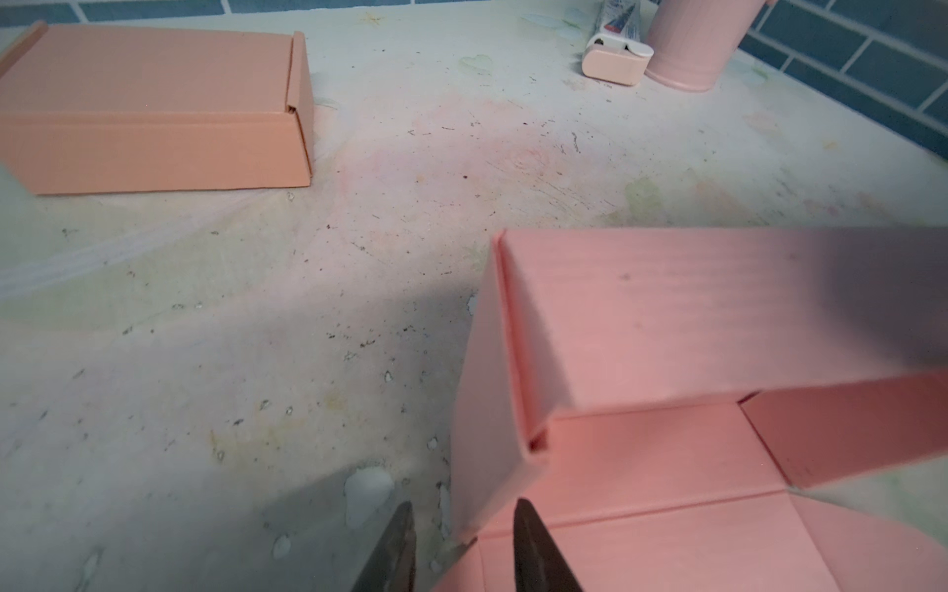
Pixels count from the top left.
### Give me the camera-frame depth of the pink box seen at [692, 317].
5.6 centimetres

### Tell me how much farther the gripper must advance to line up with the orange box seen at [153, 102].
15.1 centimetres

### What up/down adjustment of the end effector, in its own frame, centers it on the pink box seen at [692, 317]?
Up 6.3 centimetres

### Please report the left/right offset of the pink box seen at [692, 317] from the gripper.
Right 4.0 centimetres

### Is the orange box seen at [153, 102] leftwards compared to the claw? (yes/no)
Yes

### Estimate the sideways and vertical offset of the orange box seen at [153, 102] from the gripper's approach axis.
Left 16.3 centimetres / up 10.7 centimetres

